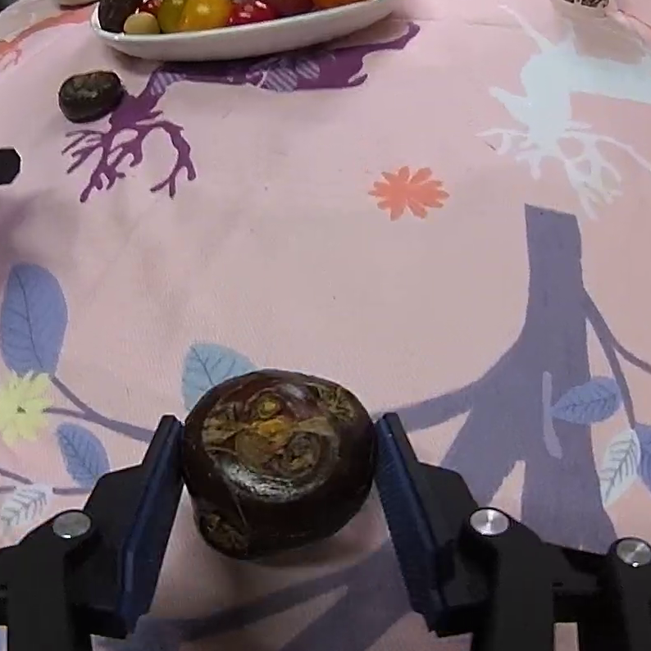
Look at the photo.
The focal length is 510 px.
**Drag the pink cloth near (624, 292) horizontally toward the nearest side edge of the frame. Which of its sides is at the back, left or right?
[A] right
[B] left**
[B] left

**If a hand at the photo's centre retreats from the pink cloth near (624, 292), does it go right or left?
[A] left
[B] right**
[A] left

